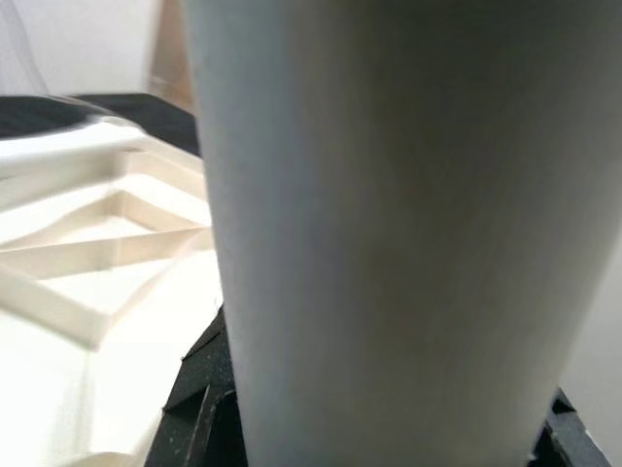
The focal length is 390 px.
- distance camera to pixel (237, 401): 64 millimetres.
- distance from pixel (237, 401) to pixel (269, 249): 28 millimetres.
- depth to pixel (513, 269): 48 millimetres.
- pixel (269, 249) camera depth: 53 millimetres.
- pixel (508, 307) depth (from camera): 50 millimetres.
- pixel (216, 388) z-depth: 64 millimetres.
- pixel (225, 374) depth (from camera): 65 millimetres.
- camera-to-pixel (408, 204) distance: 46 millimetres.
